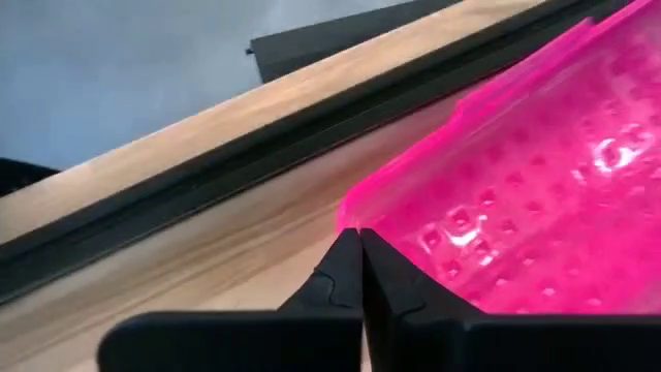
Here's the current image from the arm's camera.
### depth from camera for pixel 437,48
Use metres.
0.146 m.

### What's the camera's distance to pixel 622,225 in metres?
0.151 m.

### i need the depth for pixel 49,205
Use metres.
0.131 m.

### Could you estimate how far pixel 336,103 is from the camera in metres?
0.142 m.

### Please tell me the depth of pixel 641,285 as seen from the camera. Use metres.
0.149 m.

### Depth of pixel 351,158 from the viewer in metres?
0.156 m.

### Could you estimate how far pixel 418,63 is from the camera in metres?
0.146 m.

